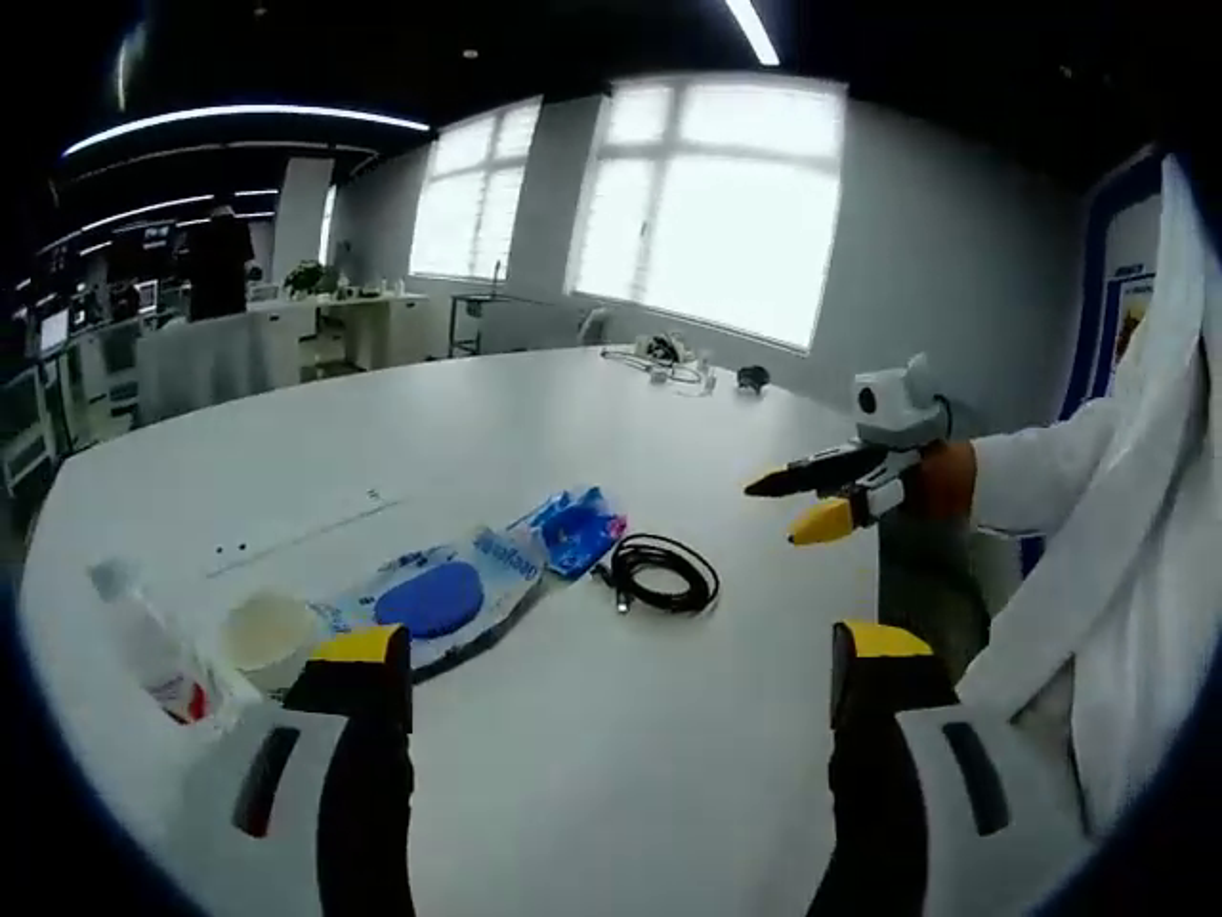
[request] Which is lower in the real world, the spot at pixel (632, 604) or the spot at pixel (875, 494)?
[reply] the spot at pixel (632, 604)
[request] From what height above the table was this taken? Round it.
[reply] 29 cm
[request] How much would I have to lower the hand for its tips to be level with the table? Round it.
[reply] 19 cm
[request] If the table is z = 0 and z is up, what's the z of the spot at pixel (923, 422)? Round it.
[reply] 25 cm
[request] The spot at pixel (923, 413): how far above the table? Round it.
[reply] 26 cm
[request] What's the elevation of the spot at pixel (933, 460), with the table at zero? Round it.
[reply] 22 cm
